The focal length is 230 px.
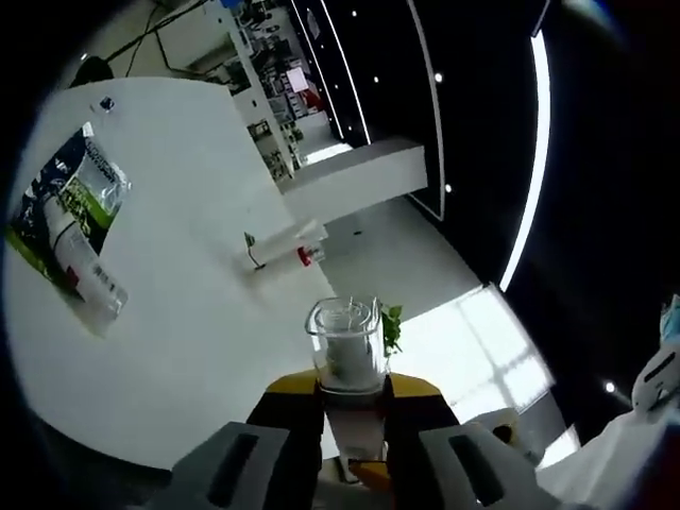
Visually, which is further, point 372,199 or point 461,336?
point 372,199

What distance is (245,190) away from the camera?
23.36 inches

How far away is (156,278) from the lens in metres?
0.181

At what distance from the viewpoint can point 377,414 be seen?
8.9 cm

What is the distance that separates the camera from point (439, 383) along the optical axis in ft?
7.258

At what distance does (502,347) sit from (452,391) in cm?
84.7

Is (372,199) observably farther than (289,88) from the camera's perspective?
No

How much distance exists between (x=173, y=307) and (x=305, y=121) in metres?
6.510

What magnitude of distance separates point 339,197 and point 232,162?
248.9 centimetres

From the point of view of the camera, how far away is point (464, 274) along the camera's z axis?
2.946 meters

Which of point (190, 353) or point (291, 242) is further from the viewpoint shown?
point (291, 242)

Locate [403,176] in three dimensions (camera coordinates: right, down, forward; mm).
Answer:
(758, -1314, 2963)

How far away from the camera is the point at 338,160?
2.886m

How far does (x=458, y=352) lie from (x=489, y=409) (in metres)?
0.853

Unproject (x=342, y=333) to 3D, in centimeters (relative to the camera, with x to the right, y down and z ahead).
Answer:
(-0.3, 2.5, 8.6)

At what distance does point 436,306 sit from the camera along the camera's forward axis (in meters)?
2.776

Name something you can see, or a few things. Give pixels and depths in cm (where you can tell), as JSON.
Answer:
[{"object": "white desk", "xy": [181, 287], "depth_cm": 22.1}, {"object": "clear bottle", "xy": [346, 345]}]

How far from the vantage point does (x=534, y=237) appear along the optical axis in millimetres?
1853
